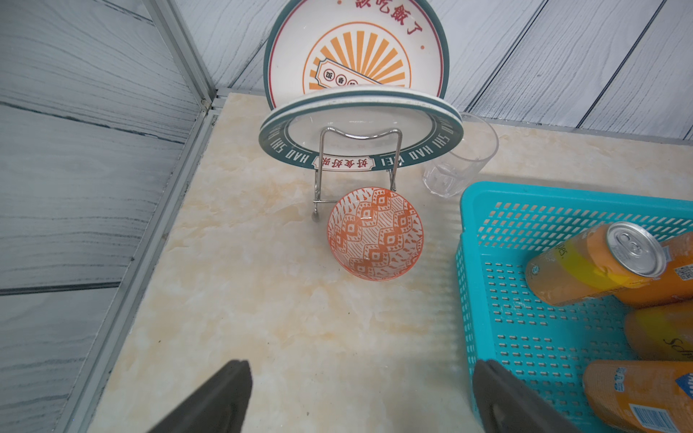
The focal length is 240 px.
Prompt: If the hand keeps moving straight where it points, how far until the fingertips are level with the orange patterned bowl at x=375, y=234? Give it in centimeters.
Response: 23.3

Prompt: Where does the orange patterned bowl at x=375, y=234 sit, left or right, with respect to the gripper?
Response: right

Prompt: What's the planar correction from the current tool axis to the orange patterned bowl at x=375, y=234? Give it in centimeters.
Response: right: 2.9 and down: 6.9

